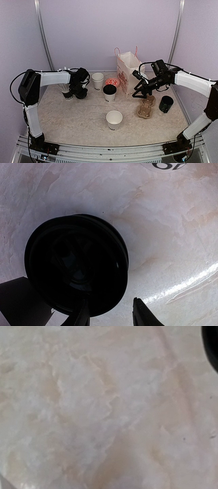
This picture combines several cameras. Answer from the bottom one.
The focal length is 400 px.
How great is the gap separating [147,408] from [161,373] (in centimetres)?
3.7

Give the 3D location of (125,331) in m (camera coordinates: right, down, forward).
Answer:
(0.016, -0.075, 0.398)

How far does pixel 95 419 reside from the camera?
0.35 meters

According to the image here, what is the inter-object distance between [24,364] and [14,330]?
5.9 centimetres

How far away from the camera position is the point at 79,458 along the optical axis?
34.0cm

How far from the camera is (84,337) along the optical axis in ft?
1.35

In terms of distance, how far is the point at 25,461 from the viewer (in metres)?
0.36

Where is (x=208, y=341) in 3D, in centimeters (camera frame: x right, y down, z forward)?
(5.5, -3.7, 21.9)

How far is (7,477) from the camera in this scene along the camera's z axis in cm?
35.5

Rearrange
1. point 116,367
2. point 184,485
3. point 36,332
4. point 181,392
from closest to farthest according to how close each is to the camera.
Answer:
point 184,485
point 181,392
point 116,367
point 36,332

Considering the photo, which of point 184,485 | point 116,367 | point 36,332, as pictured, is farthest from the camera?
point 36,332

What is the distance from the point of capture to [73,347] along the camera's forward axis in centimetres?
40.9

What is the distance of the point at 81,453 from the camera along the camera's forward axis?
0.34 meters

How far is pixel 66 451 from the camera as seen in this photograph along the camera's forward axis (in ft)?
1.14

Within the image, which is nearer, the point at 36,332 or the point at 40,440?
the point at 40,440

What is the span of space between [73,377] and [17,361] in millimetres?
77

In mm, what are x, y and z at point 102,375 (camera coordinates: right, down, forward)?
(-6, -30, 378)

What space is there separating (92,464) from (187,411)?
0.294 feet

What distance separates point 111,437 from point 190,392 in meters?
0.08

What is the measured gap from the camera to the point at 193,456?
306mm

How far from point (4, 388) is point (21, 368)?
0.03 m

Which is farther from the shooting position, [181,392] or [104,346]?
[104,346]
